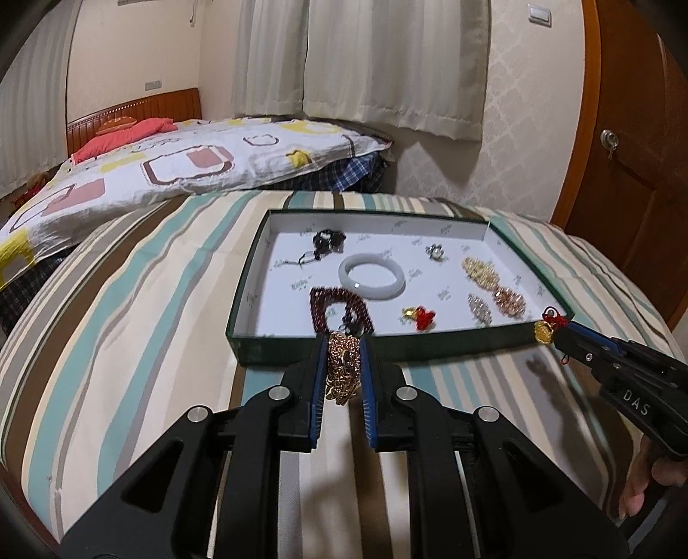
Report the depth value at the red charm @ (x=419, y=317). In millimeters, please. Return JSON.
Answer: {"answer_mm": 222}
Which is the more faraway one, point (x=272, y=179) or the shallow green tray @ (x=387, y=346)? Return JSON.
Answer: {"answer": "point (x=272, y=179)"}
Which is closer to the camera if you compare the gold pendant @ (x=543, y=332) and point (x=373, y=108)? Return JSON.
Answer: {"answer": "gold pendant @ (x=543, y=332)"}
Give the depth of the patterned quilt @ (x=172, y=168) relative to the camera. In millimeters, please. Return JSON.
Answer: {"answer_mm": 544}
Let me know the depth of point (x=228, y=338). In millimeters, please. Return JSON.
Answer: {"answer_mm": 161}
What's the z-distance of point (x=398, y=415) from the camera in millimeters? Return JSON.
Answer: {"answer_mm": 68}
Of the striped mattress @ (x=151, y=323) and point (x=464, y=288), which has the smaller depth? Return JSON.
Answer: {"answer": "striped mattress @ (x=151, y=323)"}
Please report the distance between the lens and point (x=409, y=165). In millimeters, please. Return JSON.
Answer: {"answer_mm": 1016}
